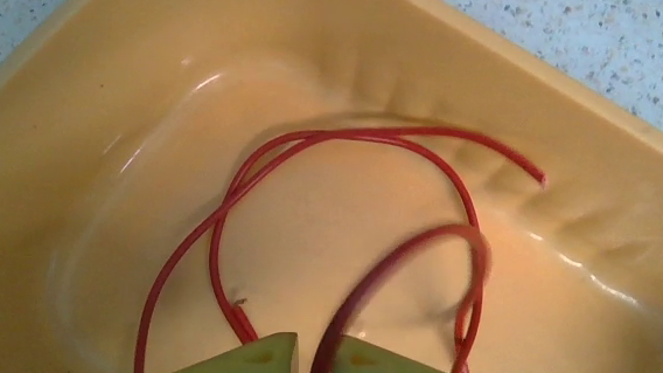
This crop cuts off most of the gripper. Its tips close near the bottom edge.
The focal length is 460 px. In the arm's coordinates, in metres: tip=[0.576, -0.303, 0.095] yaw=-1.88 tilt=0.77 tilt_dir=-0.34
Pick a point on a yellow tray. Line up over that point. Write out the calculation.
Yellow tray: pixel (230, 33)
Spot straight below the gripper: (307, 346)
Error right in the image: about -0.028 m
Error up in the image: about 0.108 m
Image right, in the arm's axes = (cos(yaw), sin(yaw)) = (cos(-1.88), sin(-1.88)) = (-0.304, -0.953)
Image up, in the arm's axes = (-sin(yaw), cos(yaw)) = (0.953, -0.304)
Move = error right * image right + error up * image up = -0.028 * (-0.304, -0.953) + 0.108 * (0.953, -0.304) = (0.111, -0.006) m
Goal = tip + move = (0.576, -0.303) + (0.111, -0.006) = (0.687, -0.309) m
Distance to move = sqrt(0.111^2 + (-0.006)^2) = 0.111 m
Lined up before the move (within 0.02 m)? 0.111 >= 0.02, so no
